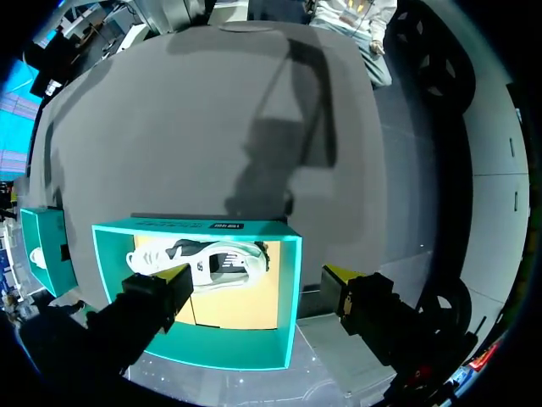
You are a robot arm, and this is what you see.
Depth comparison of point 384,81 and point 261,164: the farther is point 384,81.
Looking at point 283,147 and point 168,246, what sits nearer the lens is point 168,246.
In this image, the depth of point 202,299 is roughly 14.4 inches.
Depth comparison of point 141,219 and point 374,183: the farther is point 374,183.
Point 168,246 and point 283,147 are 12.1 inches apart.
